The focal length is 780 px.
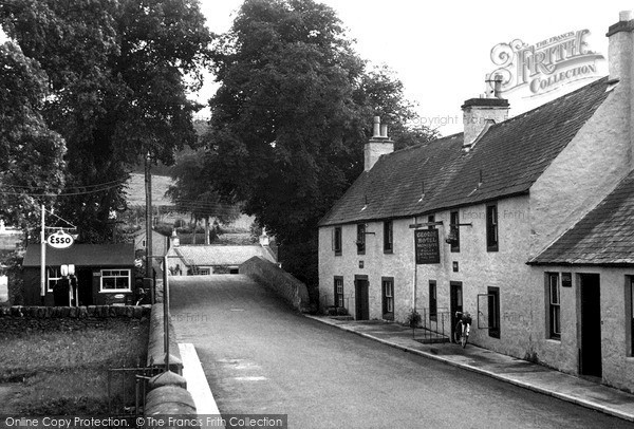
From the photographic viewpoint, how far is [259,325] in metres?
33.5

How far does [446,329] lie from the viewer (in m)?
29.9

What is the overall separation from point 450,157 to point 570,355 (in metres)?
15.4

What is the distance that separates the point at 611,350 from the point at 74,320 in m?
18.2

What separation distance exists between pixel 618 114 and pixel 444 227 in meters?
8.91

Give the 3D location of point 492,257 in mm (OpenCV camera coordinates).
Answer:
(5849, 1423, 25969)

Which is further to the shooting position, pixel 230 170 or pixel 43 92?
pixel 230 170

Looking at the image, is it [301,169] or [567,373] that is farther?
[301,169]

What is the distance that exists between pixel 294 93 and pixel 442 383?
26577 millimetres

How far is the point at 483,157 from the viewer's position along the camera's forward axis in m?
30.6

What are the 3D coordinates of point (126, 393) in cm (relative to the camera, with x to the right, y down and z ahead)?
(-368, 345, 1505)

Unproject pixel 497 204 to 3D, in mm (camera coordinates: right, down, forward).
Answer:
(5960, -332, 25844)

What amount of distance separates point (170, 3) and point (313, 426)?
117ft

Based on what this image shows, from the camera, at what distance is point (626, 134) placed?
922 inches

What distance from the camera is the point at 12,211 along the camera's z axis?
2362 cm

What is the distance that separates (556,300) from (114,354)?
1262 centimetres

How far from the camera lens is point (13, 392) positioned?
17.1m

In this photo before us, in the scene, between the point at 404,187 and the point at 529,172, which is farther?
the point at 404,187

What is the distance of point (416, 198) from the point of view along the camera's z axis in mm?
34562

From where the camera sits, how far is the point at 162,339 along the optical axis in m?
18.4

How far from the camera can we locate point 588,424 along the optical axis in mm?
15000

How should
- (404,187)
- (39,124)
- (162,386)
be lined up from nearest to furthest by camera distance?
(162,386)
(39,124)
(404,187)

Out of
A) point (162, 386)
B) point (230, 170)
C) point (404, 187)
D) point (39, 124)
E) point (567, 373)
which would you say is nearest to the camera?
point (162, 386)
